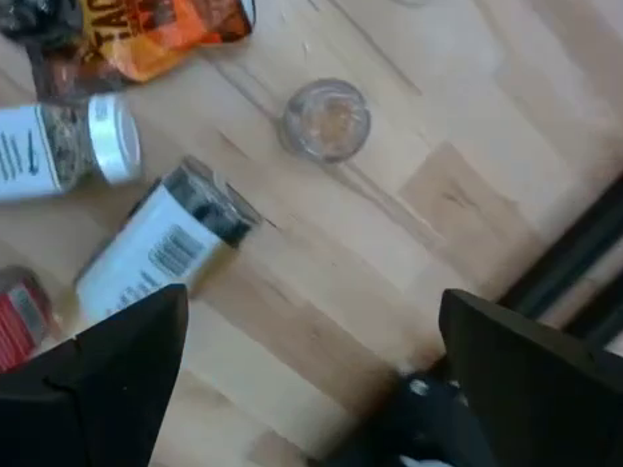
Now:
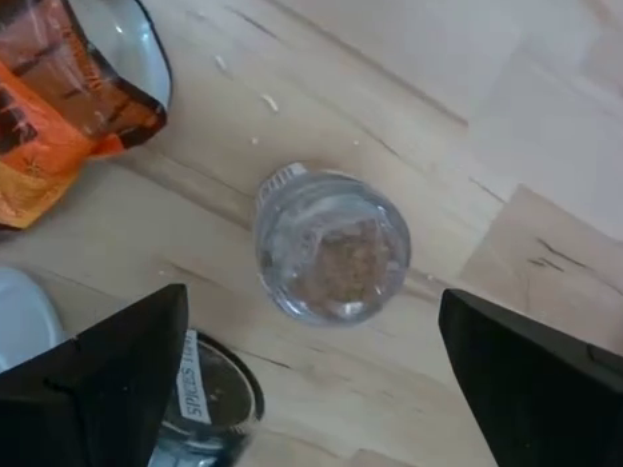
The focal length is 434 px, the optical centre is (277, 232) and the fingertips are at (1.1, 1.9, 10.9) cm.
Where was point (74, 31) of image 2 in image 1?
out of view
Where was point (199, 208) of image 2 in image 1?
[248, 102]
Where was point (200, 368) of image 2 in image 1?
[228, 193]
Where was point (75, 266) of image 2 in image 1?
[160, 118]
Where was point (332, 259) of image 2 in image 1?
[328, 116]
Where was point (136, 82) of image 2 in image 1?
[242, 5]
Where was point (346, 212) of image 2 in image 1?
[340, 92]
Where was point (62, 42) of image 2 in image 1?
out of view
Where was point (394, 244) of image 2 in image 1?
[362, 119]
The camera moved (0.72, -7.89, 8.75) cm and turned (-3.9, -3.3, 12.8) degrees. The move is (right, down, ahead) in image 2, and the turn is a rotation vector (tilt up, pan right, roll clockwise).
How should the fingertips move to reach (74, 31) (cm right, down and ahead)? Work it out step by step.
Match in image 1: out of view, so can't triangulate
Depth ≈ 10.1 cm
Right of the camera = (x - centre x) * depth / focal length = (74 - 277) * 10.1 / 434 = -4.7 cm
Down from the camera = (y - centre y) * depth / focal length = (31 - 232) * 10.1 / 434 = -4.7 cm
From the fingertips = (right, down, depth) - fingertips = (-4.7, -4.7, 10.1) - (1.1, 1.9, 10.9) = (-5.8, -6.6, -0.8) cm
Is that point where the fingertips would close? no
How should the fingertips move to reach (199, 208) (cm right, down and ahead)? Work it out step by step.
Match in image 1: (248, 102)
Lens distortion: small
With the camera's turn undone = (248, 102) rotated by (3.9, 3.3, -12.8) degrees = (241, 77)
Shift in y = 77 - 208 = -131 px
Pixels from centre = 77 - 232 = -155 px
Depth = (focal length * move down - pixels from centre * move ahead) / shift = (434 * (-7.89) - (-155) * 8.75) / (-131) = (-3424.26 - (-1356.25)) / (-131) = -2068.01 / (-131) = 15.8 cm
Right of the camera = (x - centre x) * depth / focal length = (199 - 277) * 15.8 / 434 = -2.8 cm
Down from the camera = (y - centre y) * depth / focal length = (208 - 232) * 15.8 / 434 = -0.9 cm
From the fingertips = (right, down, depth) - fingertips = (-2.8, -0.9, 15.8) - (1.1, 1.9, 10.9) = (-3.9, -2.8, 4.9) cm
Is that point where the fingertips would close? no
